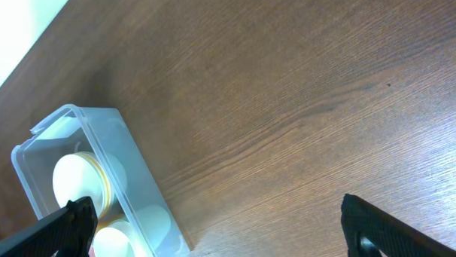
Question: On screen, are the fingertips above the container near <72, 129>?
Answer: No.

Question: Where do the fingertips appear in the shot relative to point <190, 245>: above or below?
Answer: The fingertips appear above point <190, 245> in the shot.

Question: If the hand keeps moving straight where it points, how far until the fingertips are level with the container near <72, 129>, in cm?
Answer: I'd say 32.8 centimeters.

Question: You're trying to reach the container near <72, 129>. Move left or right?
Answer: left

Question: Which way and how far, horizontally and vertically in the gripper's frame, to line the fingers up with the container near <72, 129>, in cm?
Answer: The gripper should go 26.2 centimeters left and 13.0 centimeters down.

